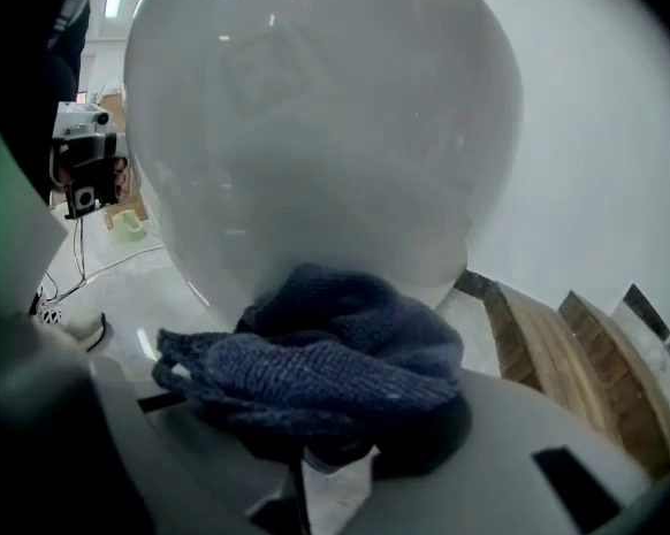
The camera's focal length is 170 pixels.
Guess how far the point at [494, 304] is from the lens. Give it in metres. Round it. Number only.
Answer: 0.47
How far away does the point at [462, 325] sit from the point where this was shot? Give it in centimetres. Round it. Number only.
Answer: 44
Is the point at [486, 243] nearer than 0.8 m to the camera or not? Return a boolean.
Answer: true
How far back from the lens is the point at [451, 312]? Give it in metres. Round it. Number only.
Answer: 0.49
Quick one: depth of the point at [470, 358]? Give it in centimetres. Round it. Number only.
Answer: 34
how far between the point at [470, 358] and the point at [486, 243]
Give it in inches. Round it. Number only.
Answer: 16
